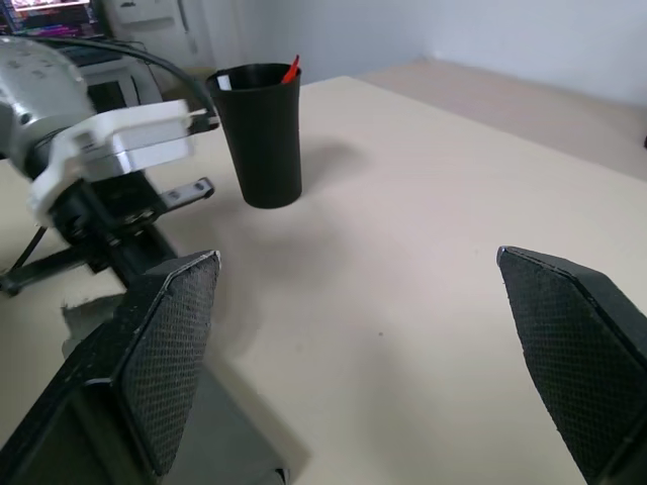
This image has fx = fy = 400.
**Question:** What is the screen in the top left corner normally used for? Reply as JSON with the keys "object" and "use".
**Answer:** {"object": "screen", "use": "displaying text and images from a computer"}

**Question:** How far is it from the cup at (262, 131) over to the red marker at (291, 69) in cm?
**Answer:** 5.8cm

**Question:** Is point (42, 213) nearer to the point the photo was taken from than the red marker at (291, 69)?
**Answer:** yes

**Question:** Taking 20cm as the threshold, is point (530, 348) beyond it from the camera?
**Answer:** no

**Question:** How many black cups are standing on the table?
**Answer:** One

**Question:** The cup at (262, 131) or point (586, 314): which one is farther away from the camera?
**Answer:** the cup at (262, 131)

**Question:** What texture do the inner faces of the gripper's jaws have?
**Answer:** They have a fine, grid-like texture of small raised bumps.

